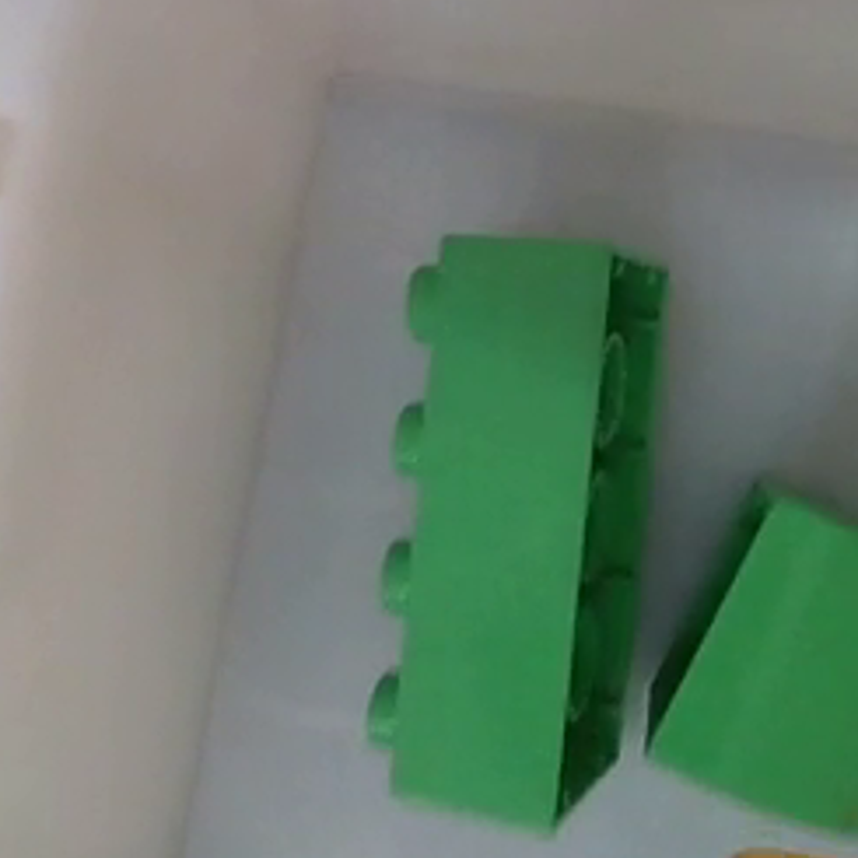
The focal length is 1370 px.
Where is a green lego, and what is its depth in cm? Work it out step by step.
Location: (523, 446)
Edge pixels: (490, 816), (541, 241)
Span in pixels = √((541 - 490)² + (816 - 241)²) = 577 px
Actual span ≈ 6.2 cm
Distance from the camera = focal length · actual span / span in pixels = 1370 · 6.2 / 577 = 14.7 cm
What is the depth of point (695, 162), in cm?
17.2
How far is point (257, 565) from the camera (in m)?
0.191
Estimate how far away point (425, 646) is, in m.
0.150
